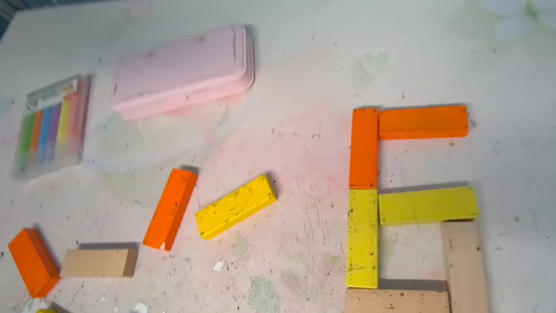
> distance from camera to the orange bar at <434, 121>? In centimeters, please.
30.8
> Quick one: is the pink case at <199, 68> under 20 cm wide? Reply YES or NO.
YES.
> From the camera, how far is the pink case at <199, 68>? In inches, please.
15.0
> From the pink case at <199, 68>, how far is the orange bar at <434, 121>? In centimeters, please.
30.2
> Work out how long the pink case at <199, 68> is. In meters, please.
0.203
